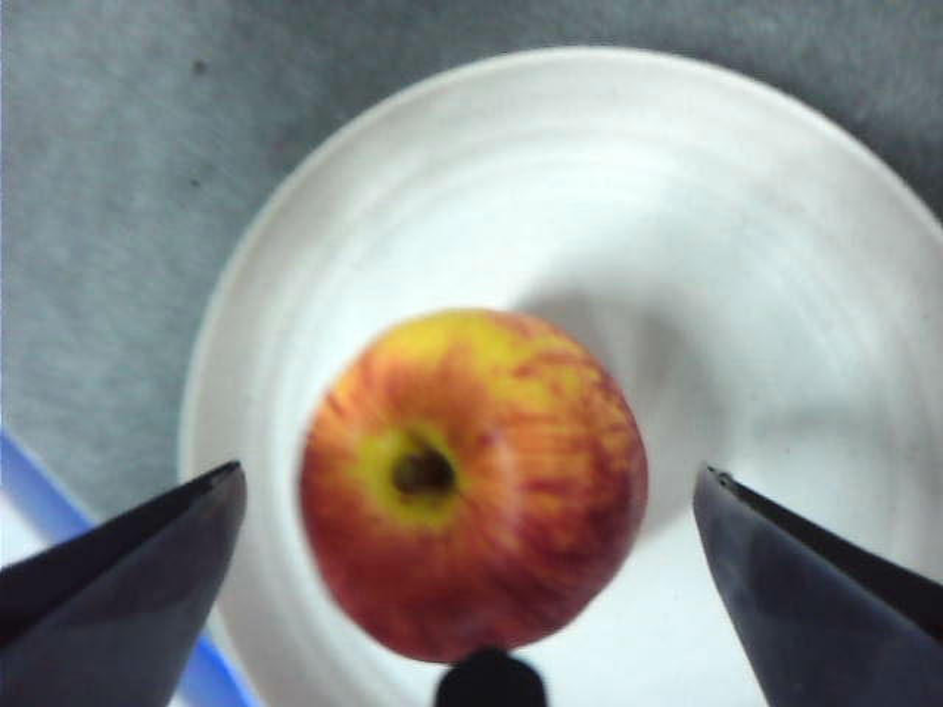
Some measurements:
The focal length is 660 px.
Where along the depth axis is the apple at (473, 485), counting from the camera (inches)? 4.6 inches
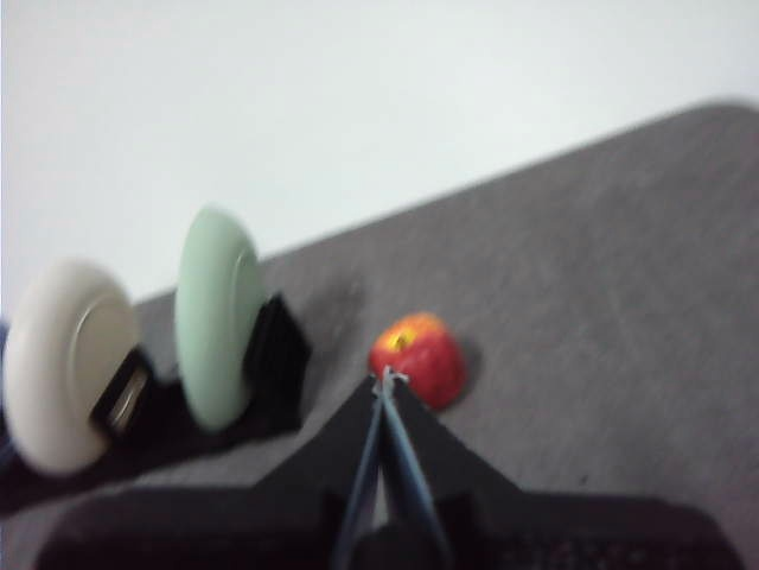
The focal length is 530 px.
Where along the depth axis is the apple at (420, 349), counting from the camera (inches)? 15.8 inches
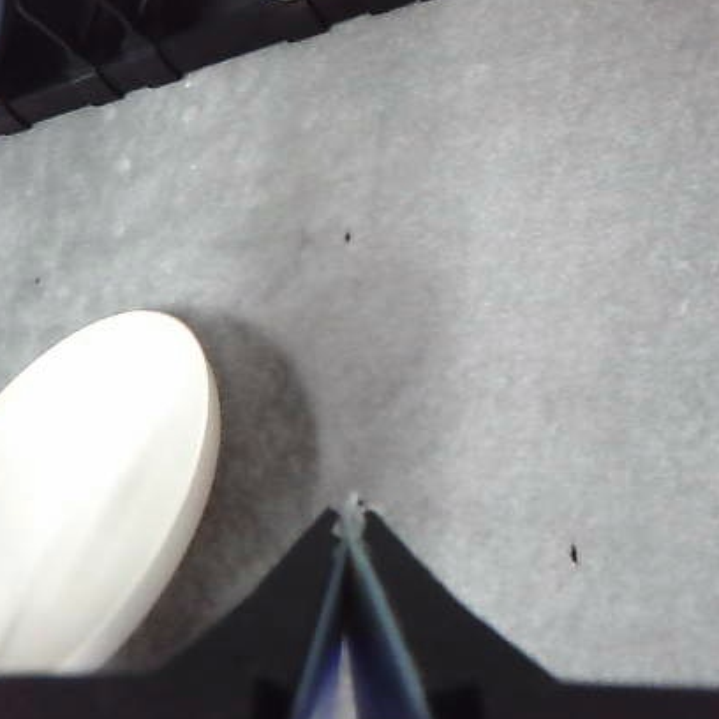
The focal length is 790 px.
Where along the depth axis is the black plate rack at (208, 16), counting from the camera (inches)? 16.2 inches
